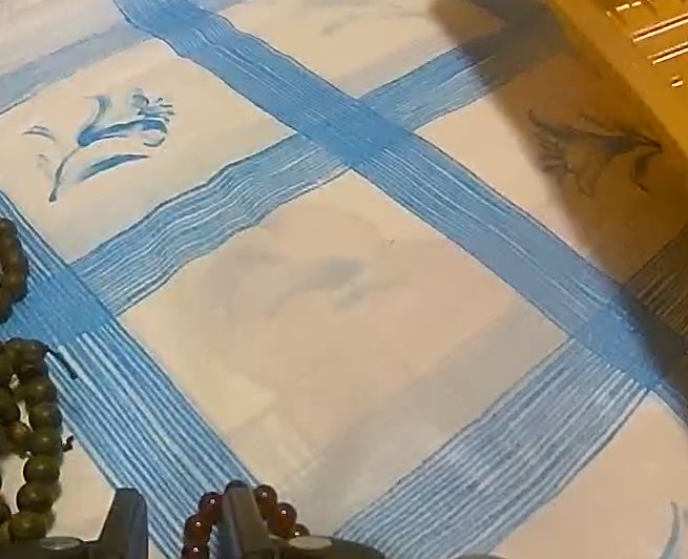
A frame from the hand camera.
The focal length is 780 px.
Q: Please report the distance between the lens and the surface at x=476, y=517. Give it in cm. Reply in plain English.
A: The range from the camera to the surface at x=476, y=517 is 16.3 centimeters.
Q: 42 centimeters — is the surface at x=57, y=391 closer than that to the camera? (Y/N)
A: Y
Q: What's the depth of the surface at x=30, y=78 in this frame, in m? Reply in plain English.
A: Relative to the camera, the surface at x=30, y=78 sits at a depth of 0.278 meters.
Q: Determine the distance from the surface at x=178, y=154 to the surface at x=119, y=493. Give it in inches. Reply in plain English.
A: distance from the surface at x=178, y=154 to the surface at x=119, y=493 is roughly 5.5 inches
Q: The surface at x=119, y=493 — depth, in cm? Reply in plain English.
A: The z-distance from the camera to the surface at x=119, y=493 is 13.1 centimeters.
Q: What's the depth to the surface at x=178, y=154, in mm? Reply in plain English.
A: Along the camera's viewing axis, the surface at x=178, y=154 is 245 millimeters out.
